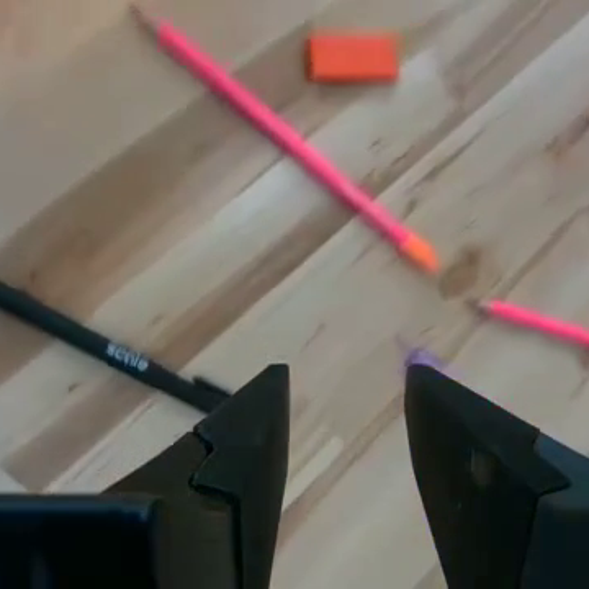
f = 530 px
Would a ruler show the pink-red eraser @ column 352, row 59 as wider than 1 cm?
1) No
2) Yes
2
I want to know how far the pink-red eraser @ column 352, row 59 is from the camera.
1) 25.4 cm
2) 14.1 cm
1
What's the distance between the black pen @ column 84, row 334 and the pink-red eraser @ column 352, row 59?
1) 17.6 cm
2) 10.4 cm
1
